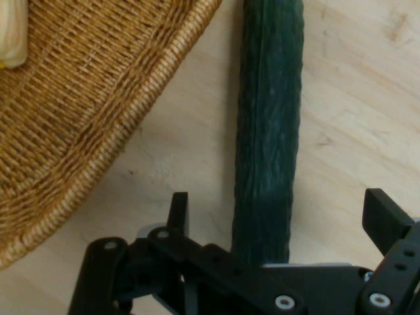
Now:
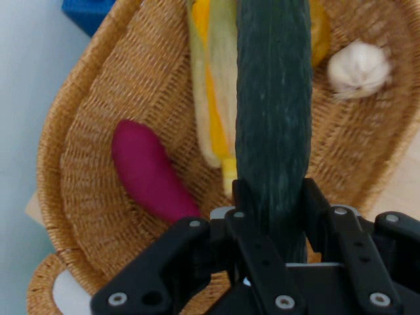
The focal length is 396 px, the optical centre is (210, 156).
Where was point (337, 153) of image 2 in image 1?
[143, 61]
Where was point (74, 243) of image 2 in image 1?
out of view
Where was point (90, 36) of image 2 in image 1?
out of view
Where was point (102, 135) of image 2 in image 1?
out of view
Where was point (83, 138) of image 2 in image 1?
out of view
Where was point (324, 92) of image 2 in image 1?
out of view
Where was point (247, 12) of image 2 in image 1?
out of view
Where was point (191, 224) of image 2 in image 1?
on the gripper
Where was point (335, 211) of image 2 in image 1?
on the gripper
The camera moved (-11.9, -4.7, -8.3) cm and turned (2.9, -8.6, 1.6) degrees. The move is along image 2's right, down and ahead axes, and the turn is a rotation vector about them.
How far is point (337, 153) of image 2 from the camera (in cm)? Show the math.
In image 1: (143, 61)
Lens distortion: small
Corrected for the turn = (143, 61) rotated by (-2.9, 8.6, -1.6) degrees = (201, 84)
Disparity in x = 201 - 337 = -136 px
Pixels from centre = 201 - 210 = -9 px
Depth = (focal length × move right - pixels from centre × move ahead) / disparity = (396 × (-11.9) - (-9) × (-8.3)) / (-136) = (-4712.4 - 74.7) / (-136) = -4787.1 / (-136) = 35.2 cm
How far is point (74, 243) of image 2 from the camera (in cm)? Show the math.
In image 1: out of view, so can't triangulate
Depth ≈ 32.3 cm
